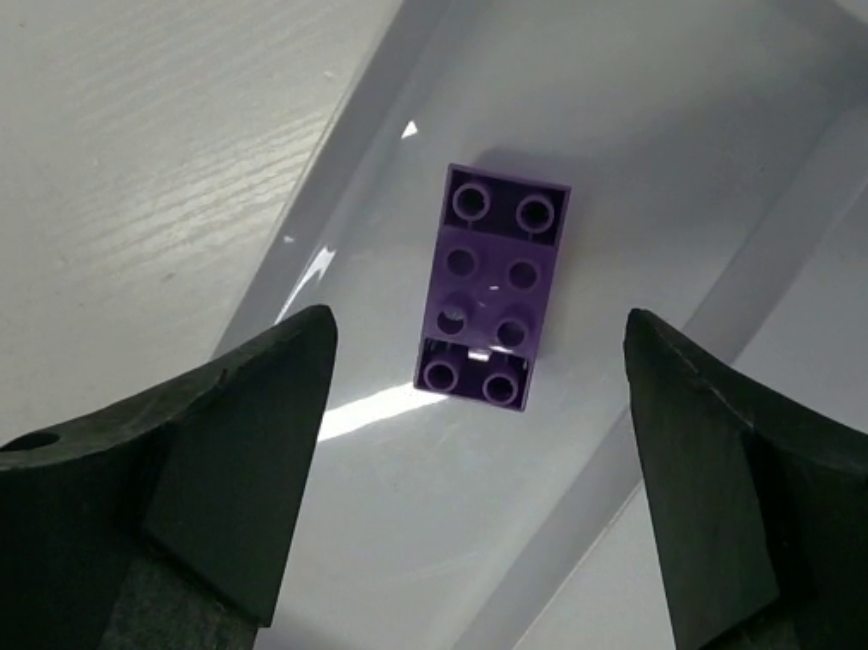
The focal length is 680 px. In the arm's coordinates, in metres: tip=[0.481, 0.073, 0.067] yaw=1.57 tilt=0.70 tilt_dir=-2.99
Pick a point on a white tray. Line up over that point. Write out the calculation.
White tray: pixel (388, 126)
Spot straight below the gripper: (491, 297)
Gap right in the image ≈ -0.030 m
Gap up in the image ≈ 0.043 m
Image right, in the arm's axes = (cos(yaw), sin(yaw)) = (cos(1.57), sin(1.57)) = (0.001, 1.000)
Image up, in the arm's axes = (-sin(yaw), cos(yaw)) = (-1.000, 0.001)
Move = gap right × image right + gap up × image up = -0.030 × (0.001, 1.000) + 0.043 × (-1.000, 0.001) = (-0.043, -0.030) m
Goal = tip + move = (0.481, 0.073) + (-0.043, -0.030) = (0.438, 0.043) m
Length of the move = √((-0.043)² + (-0.030)²) = 0.052 m
Lined up before the move (within 0.02 m)? 0.052 ≥ 0.02, so no
